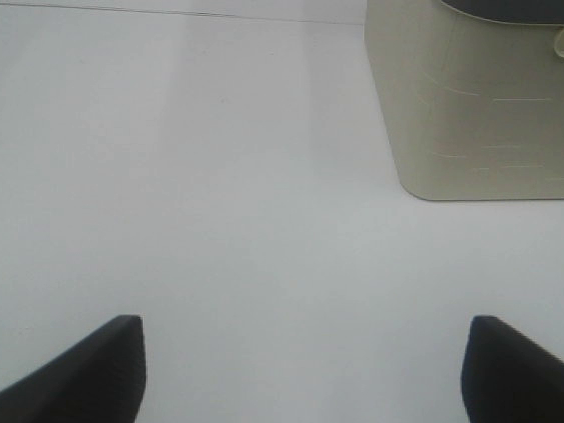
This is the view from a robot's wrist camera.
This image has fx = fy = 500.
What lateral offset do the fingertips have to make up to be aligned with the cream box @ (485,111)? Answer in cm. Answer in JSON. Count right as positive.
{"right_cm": 14.8}
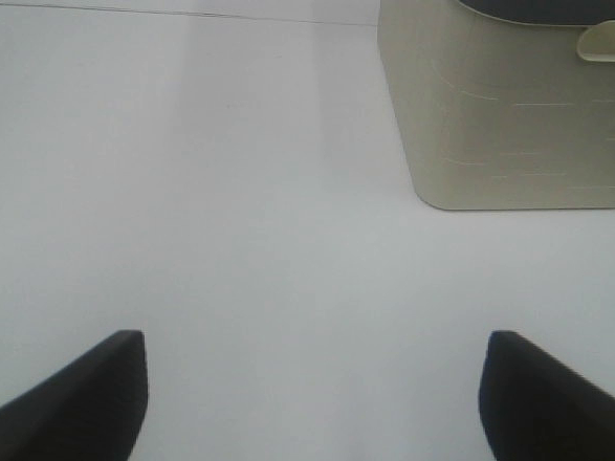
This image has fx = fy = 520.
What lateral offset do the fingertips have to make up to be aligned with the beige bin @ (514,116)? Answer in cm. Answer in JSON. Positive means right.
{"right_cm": 15.7}
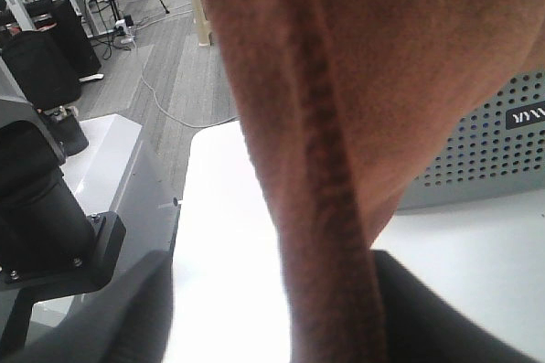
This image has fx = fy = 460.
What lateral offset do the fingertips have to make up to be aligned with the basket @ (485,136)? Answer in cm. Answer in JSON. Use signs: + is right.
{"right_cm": 20.9}
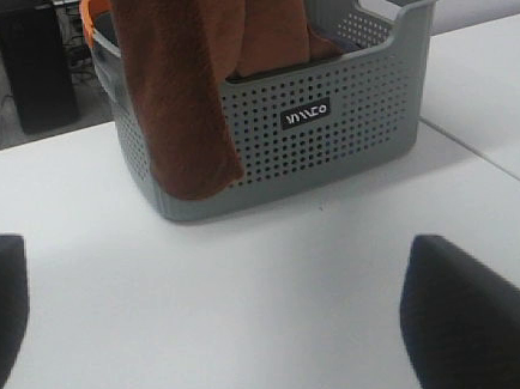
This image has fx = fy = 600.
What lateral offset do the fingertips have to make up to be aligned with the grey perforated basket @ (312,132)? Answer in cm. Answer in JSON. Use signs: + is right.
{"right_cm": 9.4}
